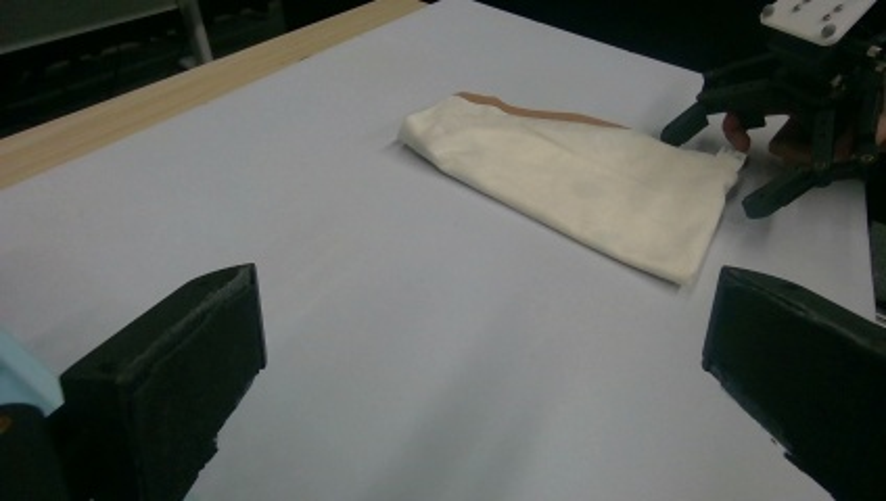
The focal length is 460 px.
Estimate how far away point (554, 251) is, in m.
0.299
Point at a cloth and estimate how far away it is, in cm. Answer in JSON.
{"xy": [625, 193], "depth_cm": 33.9}
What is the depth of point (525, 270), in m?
0.285
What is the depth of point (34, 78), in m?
1.554
